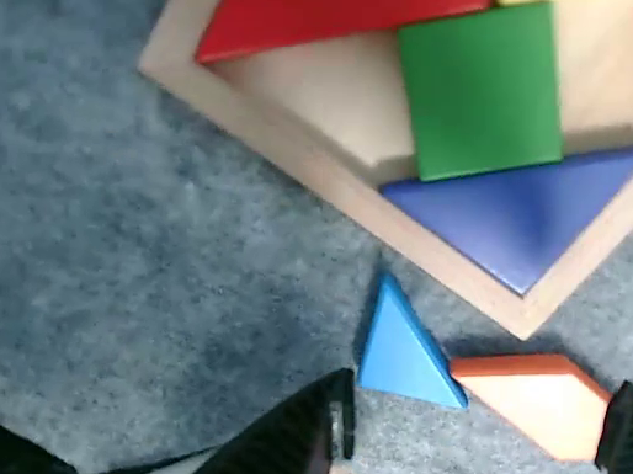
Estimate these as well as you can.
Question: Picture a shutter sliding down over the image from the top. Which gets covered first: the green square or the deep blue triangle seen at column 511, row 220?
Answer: the green square

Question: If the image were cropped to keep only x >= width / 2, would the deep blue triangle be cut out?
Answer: no

